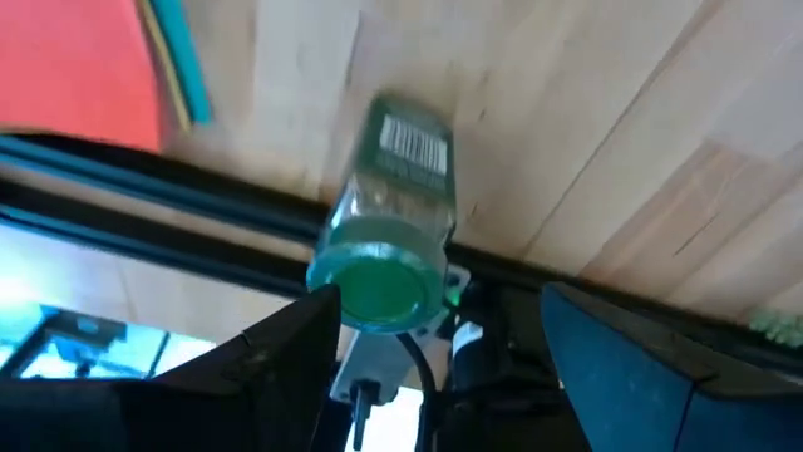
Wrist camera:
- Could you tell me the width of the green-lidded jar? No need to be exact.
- About 4 cm.
